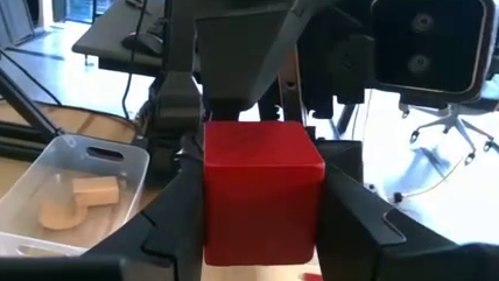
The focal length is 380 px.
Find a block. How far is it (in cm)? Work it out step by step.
Location: (96, 189)
Edge pixels: (74, 193), (118, 190)
Apparent size = sqrt((118 - 74)^2 + (193 - 190)^2) = 44 px
Actual size ≈ 6.0 cm
Distance = focal length * actual size / apparent size = 380 * 6.0 / 44 = 51.8 cm
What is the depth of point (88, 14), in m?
3.564
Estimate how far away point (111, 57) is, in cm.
91.1
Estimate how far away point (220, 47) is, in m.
0.109
